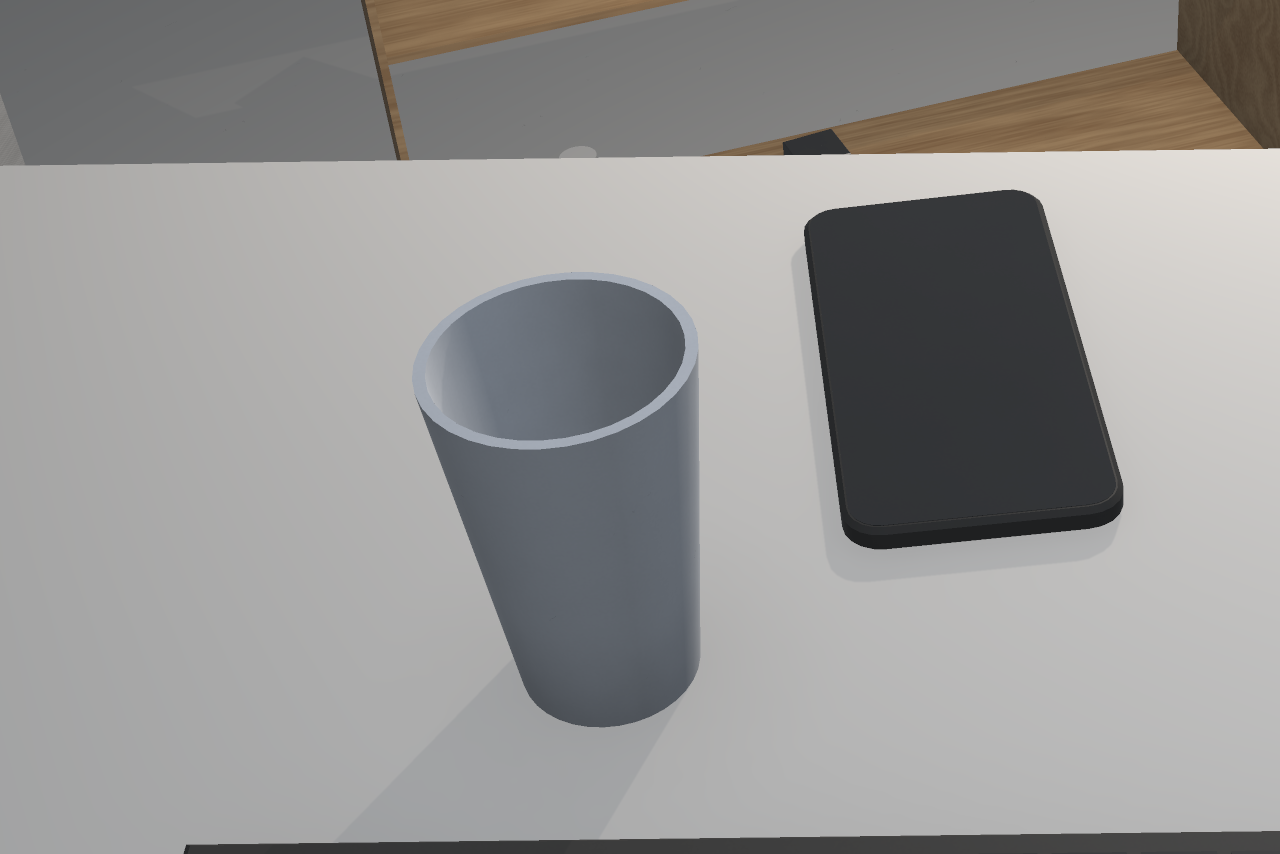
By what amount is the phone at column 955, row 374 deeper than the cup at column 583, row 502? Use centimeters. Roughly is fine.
13 centimetres.
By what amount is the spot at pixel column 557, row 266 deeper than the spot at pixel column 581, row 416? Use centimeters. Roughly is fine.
16 centimetres.
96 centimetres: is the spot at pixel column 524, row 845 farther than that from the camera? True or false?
False.
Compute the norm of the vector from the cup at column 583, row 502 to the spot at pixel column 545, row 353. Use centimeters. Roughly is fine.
6 centimetres.
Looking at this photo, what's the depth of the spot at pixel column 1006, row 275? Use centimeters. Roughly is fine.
65 centimetres.
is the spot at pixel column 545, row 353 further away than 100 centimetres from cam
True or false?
False.
